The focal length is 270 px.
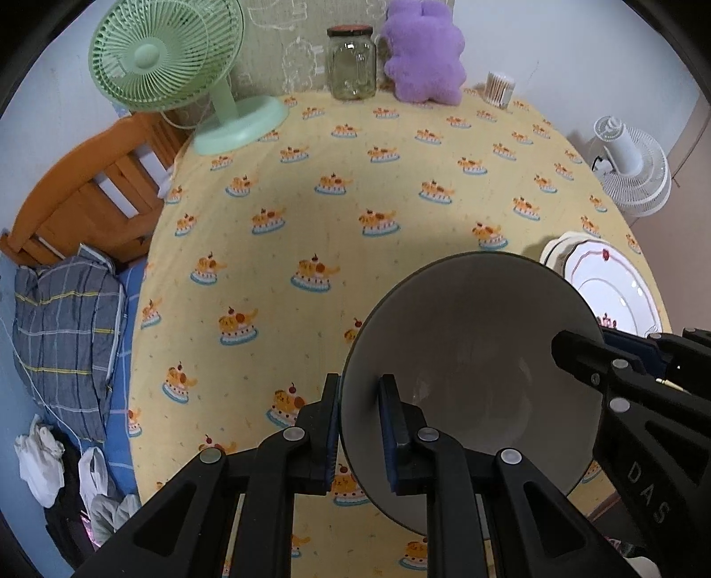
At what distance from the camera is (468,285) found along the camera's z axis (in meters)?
0.12

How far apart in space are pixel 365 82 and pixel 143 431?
560 mm

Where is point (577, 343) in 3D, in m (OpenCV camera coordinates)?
(0.096, 0.014, 0.091)

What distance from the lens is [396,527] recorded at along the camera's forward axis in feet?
0.52

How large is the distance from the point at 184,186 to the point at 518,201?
444 millimetres

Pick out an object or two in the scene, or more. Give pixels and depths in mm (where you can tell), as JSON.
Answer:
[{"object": "glass jar", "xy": [352, 62]}, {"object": "grey bowl", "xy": [471, 356], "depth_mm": 129}]

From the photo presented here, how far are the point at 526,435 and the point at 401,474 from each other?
3.73 inches

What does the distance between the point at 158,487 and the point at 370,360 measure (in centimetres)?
25.1

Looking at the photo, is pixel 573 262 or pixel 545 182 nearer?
pixel 573 262

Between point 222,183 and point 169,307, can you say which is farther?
point 222,183

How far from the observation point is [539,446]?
107 millimetres

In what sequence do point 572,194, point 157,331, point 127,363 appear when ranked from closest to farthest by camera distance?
point 157,331 → point 572,194 → point 127,363

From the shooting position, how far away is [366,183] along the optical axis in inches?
11.06

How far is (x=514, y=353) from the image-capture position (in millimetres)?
124

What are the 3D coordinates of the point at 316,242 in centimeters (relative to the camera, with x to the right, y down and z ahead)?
(-4.0, -6.4, 25.3)

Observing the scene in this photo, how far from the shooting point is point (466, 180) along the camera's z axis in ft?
0.93

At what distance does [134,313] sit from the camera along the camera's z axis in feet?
1.82

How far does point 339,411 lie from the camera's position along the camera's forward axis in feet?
0.32
